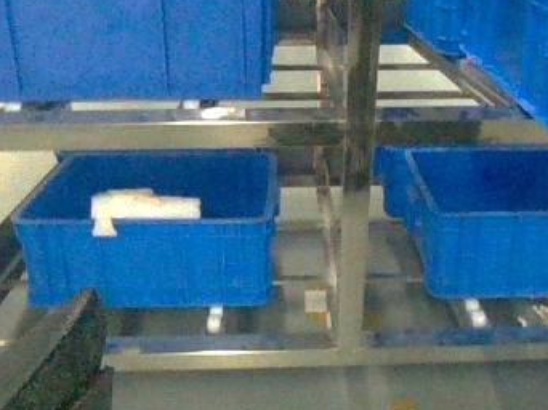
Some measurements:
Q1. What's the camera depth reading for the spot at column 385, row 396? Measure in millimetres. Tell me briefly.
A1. It's about 1311 mm away.

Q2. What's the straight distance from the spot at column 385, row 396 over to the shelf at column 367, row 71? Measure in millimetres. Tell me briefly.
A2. It's about 785 mm.

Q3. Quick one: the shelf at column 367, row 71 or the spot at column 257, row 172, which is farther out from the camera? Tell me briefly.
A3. The spot at column 257, row 172 is further away.

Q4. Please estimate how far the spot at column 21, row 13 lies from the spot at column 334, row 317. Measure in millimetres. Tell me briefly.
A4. Around 661 mm, point to point.

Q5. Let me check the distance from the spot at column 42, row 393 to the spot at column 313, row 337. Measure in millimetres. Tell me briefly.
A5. Just about 1017 mm.

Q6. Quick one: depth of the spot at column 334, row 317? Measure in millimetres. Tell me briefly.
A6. 1096 mm or so.

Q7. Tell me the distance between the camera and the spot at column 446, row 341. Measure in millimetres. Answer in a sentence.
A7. The camera is 1062 mm from the spot at column 446, row 341.

